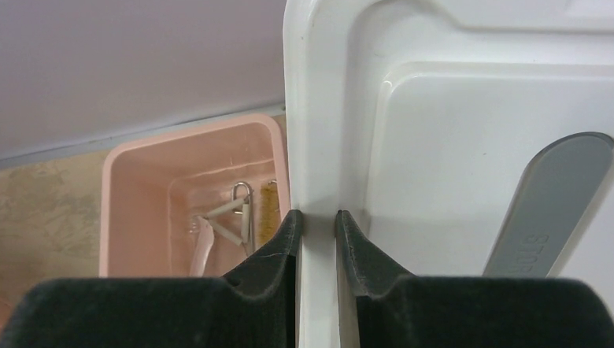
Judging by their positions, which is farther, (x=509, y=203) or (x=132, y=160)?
(x=132, y=160)

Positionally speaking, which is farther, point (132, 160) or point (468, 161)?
point (132, 160)

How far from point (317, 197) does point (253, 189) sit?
38.0 centimetres

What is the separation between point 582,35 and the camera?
123 mm

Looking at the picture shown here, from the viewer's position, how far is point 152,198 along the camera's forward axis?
439 millimetres

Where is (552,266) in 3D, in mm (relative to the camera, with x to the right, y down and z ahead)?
(133, 50, 176)

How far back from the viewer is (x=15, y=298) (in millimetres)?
545

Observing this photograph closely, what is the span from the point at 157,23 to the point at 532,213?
38.9 cm

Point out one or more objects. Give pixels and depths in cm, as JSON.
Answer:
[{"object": "bin", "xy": [109, 208], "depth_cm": 37.5}]

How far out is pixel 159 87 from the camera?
1.583 feet

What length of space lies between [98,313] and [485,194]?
0.16m

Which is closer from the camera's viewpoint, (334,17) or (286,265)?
(286,265)

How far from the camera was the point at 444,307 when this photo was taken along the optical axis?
0.104 ft

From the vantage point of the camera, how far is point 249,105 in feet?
1.80

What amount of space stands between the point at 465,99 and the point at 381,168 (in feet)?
0.15

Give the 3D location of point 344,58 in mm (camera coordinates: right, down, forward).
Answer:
(13, -40, 118)

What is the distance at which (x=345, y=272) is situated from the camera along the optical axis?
83 millimetres

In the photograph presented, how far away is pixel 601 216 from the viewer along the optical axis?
0.518 feet
